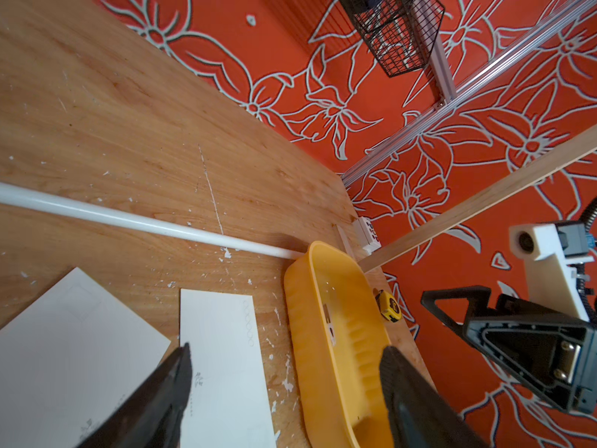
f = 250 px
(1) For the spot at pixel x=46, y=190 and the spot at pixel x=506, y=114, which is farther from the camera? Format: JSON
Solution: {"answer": "spot at pixel x=506, y=114"}
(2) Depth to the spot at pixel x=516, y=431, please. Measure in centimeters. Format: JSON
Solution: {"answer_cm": 58.2}
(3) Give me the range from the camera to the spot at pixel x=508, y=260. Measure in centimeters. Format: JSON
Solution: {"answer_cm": 64.1}
